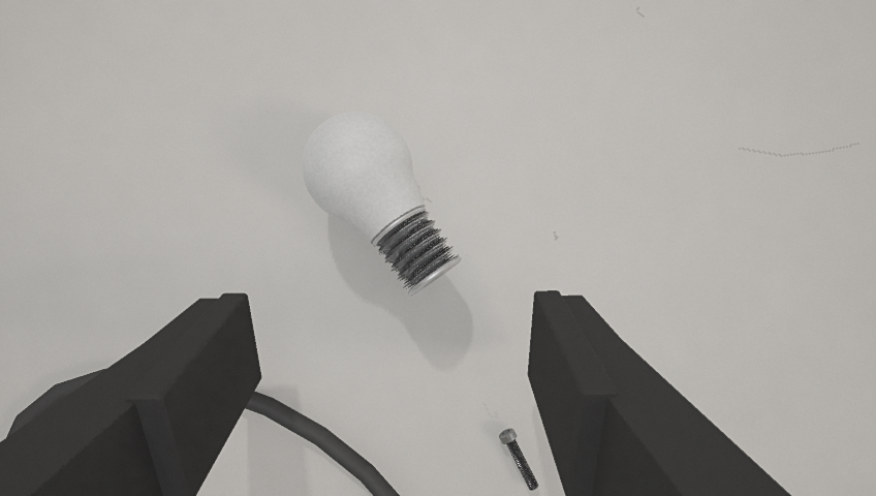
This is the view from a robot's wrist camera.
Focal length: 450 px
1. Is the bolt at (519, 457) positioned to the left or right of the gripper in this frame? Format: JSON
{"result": "right"}
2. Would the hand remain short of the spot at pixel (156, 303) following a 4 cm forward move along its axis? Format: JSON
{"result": false}
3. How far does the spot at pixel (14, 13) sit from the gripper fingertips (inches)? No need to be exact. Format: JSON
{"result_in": 6}
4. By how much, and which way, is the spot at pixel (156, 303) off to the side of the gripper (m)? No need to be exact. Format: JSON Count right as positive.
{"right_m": -0.07}
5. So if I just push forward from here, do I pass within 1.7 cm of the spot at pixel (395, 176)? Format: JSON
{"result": false}
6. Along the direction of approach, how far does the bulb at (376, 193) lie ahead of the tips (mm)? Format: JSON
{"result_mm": 9}
